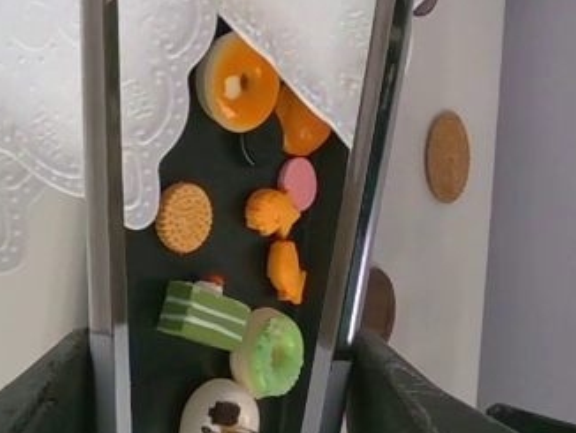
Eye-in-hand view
### If the photo were rotated 90 degrees clockwise, which would be further right: the green doughnut or the pink cookie?
the pink cookie

### Plotting raw top-origin pixel (x, y) centers on a standard y-up chart, which point sits nearer the chart's top, the pink cookie or the green doughnut?
the green doughnut

